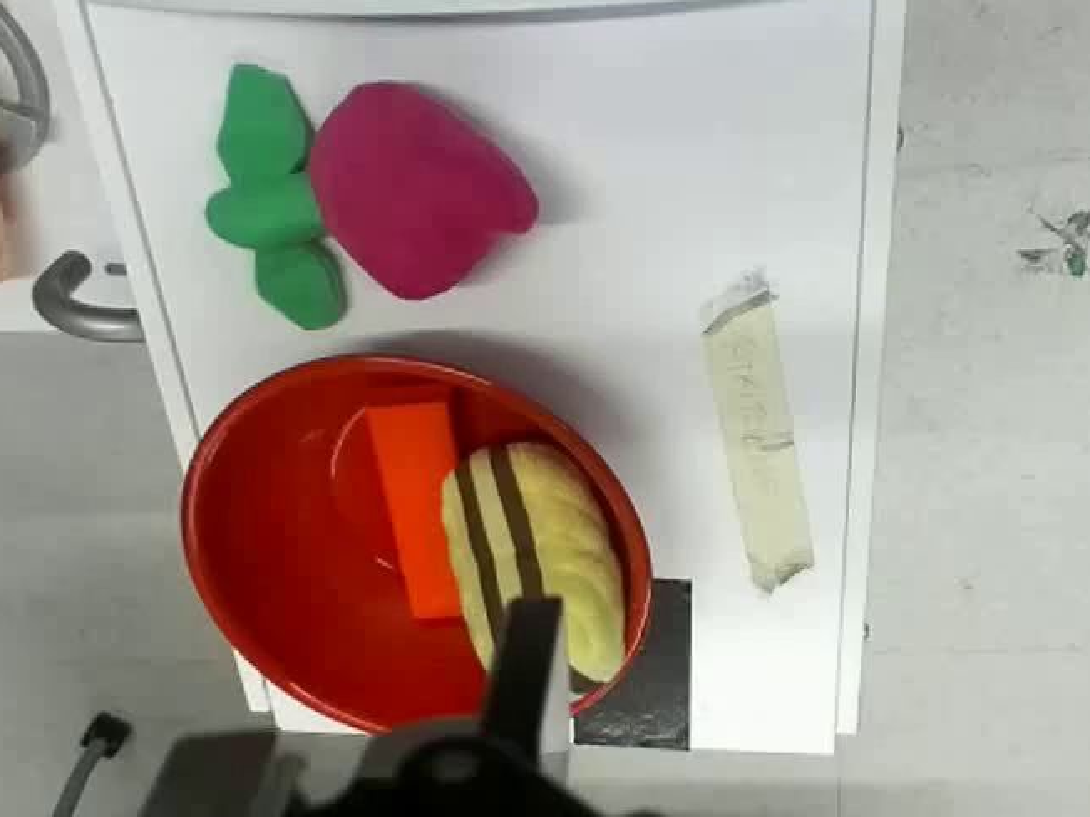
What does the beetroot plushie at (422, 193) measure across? approximately 6.0 cm
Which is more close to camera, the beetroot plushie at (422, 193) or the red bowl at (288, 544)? the beetroot plushie
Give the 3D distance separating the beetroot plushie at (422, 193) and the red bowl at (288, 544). approximately 16.4 cm
